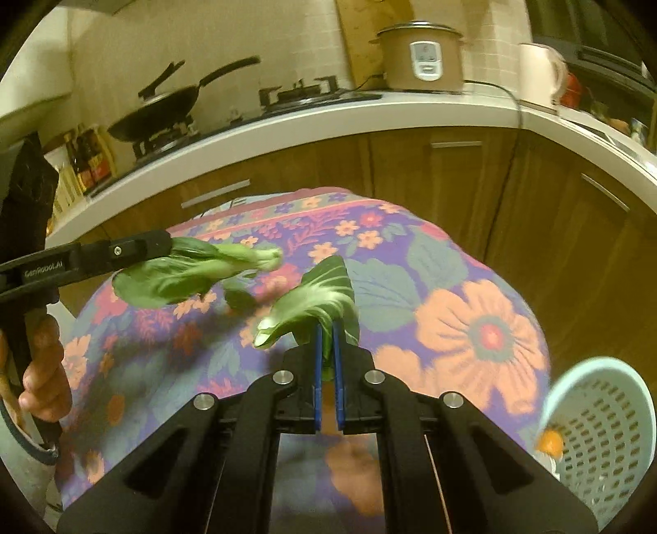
What is the distance between the camera and the point at 379,304?
19.6 centimetres.
What is the distance between the camera and the point at 288,282?
23.5 centimetres.
What is the distance between the camera and the point at 354,411?
6.9 centimetres.
